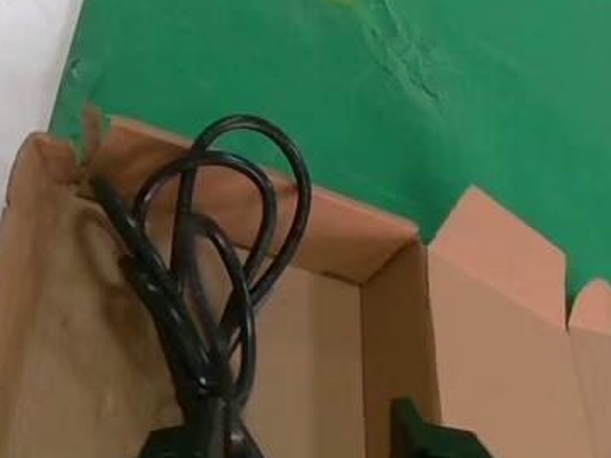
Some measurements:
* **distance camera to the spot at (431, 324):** 0.342 meters.
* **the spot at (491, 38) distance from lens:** 0.586 meters.
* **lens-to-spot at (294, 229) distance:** 0.315 meters.
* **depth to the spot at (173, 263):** 0.291 meters.
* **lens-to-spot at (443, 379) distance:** 0.333 meters.
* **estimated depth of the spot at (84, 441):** 0.278 meters.
